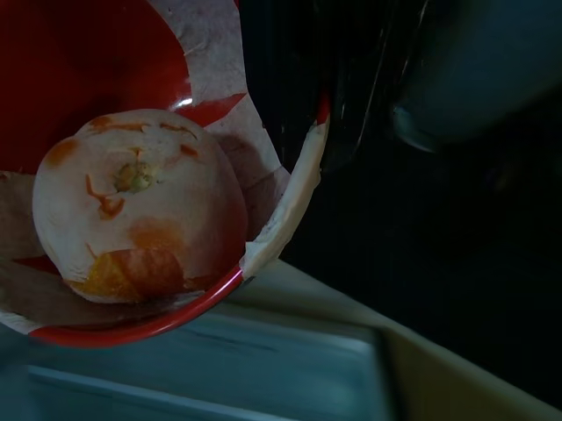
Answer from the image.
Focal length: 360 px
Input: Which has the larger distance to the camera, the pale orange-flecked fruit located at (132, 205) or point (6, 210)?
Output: point (6, 210)
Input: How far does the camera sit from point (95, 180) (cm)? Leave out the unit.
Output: 9.8
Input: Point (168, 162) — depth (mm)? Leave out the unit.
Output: 100
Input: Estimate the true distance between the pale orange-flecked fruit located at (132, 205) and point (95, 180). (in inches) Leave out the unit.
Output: 0.6
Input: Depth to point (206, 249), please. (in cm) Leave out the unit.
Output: 9.7
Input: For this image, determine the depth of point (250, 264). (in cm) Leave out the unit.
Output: 7.5
